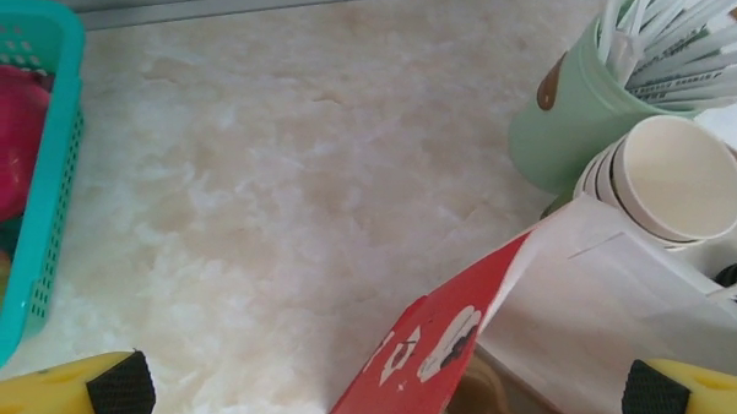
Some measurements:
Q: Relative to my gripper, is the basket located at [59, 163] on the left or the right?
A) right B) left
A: B
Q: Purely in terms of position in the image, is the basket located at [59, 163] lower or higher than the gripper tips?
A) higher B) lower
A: A
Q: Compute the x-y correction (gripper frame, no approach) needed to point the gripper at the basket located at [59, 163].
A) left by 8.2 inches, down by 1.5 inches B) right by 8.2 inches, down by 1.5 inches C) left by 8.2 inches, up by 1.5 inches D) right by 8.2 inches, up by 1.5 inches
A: A
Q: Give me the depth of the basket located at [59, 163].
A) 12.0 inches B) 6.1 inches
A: A
